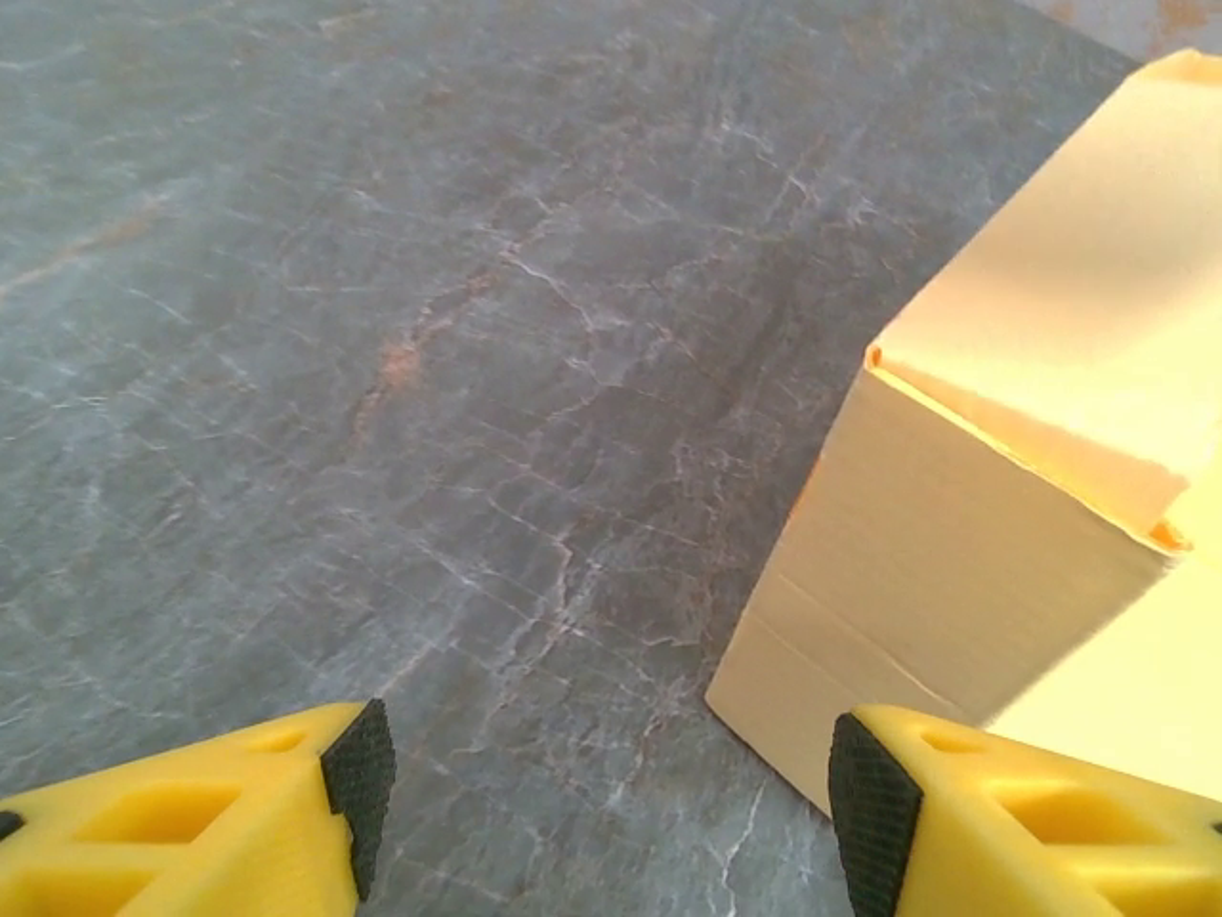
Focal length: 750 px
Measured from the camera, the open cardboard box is 93 mm away.
